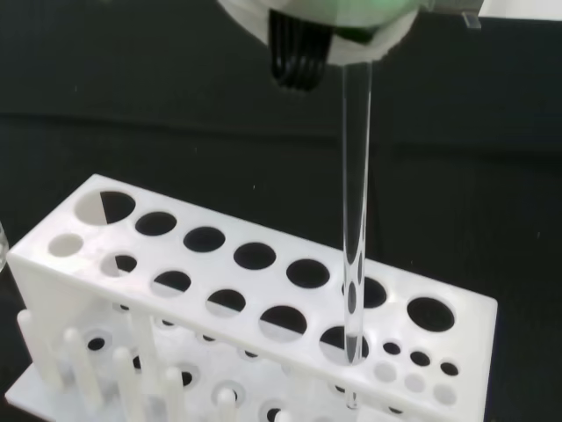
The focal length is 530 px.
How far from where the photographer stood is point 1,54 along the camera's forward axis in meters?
0.589

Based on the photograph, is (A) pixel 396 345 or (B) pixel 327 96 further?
(B) pixel 327 96

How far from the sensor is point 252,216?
1.376 ft

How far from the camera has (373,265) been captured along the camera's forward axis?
265mm

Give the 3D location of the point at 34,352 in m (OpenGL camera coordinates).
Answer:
(-0.126, -0.071, -0.274)

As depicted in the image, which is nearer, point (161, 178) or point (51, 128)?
point (161, 178)

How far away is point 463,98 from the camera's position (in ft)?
1.878

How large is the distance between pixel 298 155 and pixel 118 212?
16.4 cm

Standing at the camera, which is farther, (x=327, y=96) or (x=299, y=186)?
(x=327, y=96)

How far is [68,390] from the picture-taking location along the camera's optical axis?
29.7 cm

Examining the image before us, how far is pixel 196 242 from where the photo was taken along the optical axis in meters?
0.317

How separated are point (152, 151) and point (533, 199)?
0.329 meters

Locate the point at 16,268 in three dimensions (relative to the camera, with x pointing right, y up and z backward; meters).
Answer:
(-0.131, -0.028, -0.266)

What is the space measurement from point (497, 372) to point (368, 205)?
16.1 cm

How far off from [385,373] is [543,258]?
9.35 inches

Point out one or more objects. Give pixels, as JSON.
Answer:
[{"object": "glass rod", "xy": [356, 221]}]

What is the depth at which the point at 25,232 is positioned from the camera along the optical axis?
0.394 m

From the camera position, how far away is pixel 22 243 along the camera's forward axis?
0.267 m
